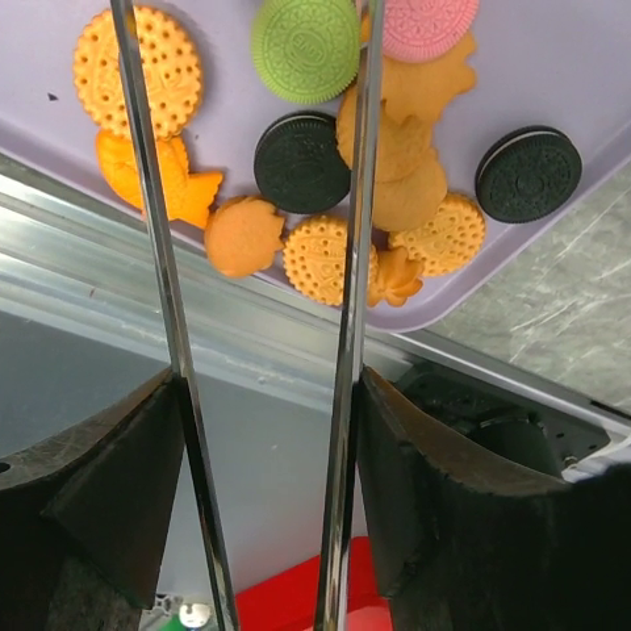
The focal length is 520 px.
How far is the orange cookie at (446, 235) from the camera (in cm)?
25.0
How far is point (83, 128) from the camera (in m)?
0.221
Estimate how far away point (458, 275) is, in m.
0.287
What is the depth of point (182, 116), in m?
0.199
